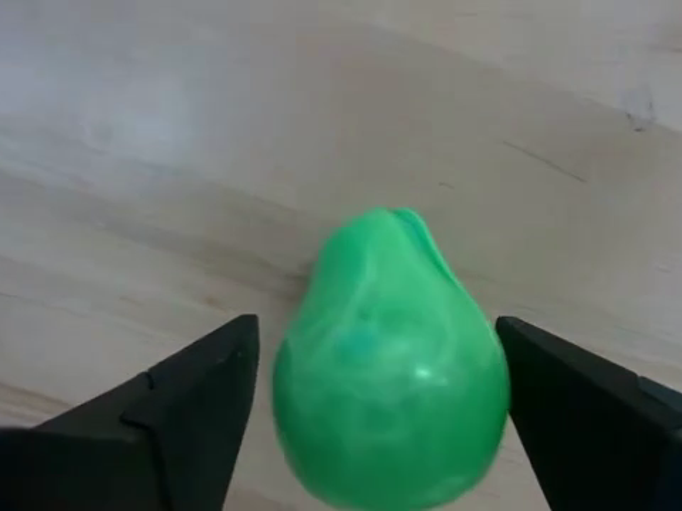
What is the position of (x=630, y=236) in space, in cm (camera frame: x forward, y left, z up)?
(11.7, -7.5, 0.5)

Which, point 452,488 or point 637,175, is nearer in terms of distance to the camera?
point 452,488

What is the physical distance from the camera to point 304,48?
0.359 feet

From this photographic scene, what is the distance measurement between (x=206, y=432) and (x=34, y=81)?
9.9 cm

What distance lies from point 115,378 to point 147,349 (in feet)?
0.047

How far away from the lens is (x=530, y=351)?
0.296 ft

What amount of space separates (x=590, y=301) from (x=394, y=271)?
6.7cm

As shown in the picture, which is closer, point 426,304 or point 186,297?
point 426,304

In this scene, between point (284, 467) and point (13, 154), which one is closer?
point (13, 154)

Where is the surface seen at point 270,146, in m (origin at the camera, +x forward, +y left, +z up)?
(0.116, 0.018, 0.027)

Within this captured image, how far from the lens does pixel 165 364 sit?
0.077m

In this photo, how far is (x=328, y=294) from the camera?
0.296 feet

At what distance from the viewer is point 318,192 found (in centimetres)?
11.8

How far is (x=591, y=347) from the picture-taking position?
0.126 meters

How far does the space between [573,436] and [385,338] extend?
0.117ft

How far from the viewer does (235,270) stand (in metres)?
0.125

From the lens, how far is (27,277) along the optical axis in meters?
0.128
